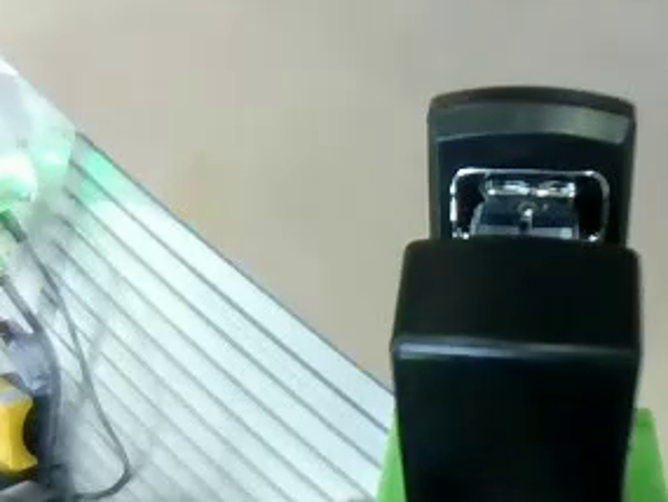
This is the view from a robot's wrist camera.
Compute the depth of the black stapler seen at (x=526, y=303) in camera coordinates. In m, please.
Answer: 0.10
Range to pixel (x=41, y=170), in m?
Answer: 0.76
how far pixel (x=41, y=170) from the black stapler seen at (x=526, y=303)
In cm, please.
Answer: 72
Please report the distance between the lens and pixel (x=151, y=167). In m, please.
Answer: 0.47
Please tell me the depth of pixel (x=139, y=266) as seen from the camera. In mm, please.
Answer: 717
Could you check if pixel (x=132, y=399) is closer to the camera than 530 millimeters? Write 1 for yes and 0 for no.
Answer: 0
